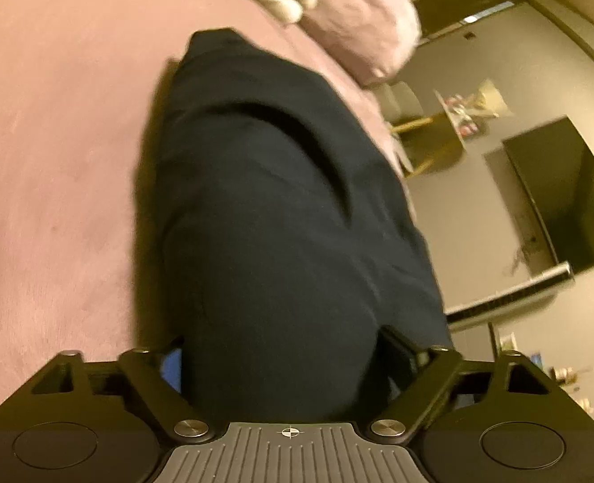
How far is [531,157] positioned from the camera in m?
1.692

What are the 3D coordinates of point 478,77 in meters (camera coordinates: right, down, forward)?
(1.488, -1.344, 2.207)

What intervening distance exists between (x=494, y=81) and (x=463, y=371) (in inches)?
112.11

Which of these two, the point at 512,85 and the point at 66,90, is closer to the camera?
the point at 66,90

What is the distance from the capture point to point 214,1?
1.141ft

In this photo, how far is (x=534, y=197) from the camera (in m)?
1.615

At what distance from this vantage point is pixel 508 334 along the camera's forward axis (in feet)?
4.992

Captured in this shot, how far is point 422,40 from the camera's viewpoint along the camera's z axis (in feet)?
9.013

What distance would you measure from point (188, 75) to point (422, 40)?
11.324 ft

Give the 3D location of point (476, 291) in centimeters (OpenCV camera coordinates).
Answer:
(107.1, 29.1, 178.1)

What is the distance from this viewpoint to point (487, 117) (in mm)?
1840

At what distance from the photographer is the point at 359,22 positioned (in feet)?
2.050

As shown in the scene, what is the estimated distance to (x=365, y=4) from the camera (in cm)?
60.6

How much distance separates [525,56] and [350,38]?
2.446 metres

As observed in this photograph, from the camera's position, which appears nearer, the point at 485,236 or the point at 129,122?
the point at 129,122

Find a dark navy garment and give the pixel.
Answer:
(270,205)

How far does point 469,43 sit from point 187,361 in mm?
3351
